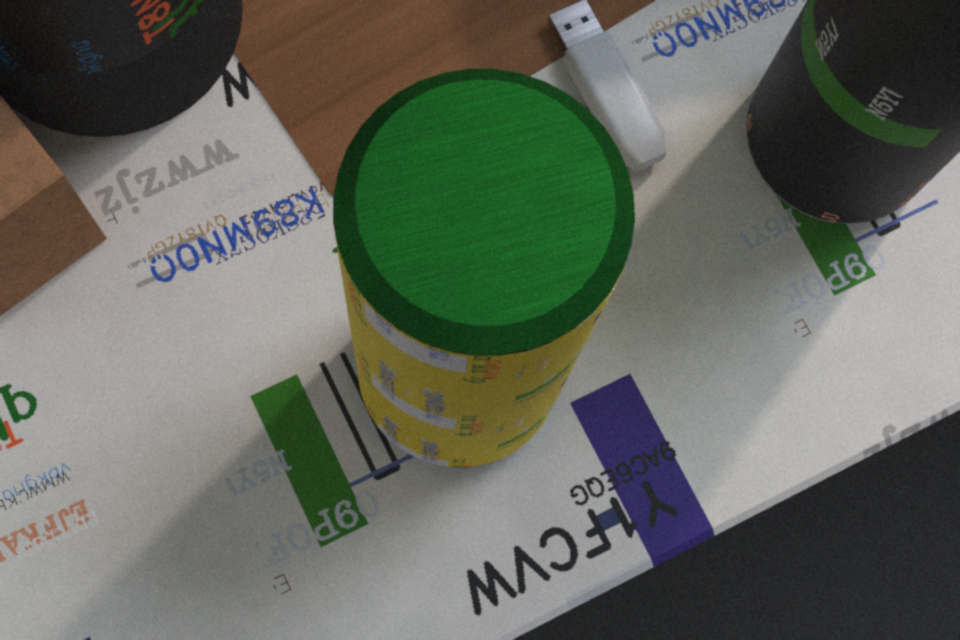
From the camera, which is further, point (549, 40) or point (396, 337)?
point (549, 40)

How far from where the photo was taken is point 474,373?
25.0 cm

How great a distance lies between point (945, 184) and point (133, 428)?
232mm

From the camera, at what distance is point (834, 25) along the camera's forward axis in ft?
1.01

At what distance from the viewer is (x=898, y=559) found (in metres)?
1.15

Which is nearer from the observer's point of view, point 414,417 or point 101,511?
point 414,417

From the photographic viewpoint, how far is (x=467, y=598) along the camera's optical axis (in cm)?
35.3

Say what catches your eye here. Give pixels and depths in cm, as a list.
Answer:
- can [476, 257]: 23.6 cm

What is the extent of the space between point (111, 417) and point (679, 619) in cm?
84.3

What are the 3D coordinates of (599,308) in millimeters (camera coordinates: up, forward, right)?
(2, 243, 21)

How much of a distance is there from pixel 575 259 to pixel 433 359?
0.03 metres

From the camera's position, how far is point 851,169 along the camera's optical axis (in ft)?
1.13

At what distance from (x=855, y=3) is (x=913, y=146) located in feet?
0.15

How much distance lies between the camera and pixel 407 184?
0.783 ft

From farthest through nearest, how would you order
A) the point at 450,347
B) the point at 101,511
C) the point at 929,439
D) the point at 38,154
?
1. the point at 929,439
2. the point at 101,511
3. the point at 38,154
4. the point at 450,347

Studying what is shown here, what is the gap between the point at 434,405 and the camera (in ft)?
0.93

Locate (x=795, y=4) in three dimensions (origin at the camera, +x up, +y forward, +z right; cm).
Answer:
(9.1, 40.1, 9.1)

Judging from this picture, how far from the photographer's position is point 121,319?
36.7 cm
